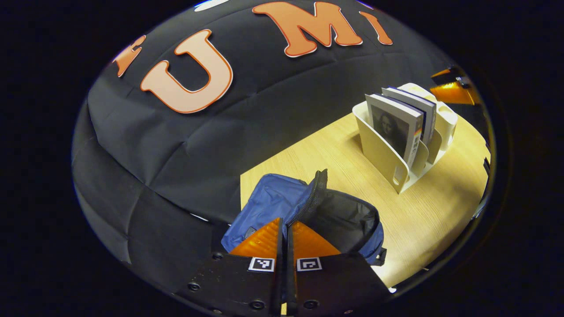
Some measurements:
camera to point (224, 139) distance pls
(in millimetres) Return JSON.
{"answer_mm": 534}

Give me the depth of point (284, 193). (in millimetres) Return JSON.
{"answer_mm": 390}

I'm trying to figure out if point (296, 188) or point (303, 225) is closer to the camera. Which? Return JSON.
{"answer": "point (303, 225)"}

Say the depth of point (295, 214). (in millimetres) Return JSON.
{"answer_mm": 136}

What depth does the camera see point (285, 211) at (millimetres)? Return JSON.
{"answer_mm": 351}

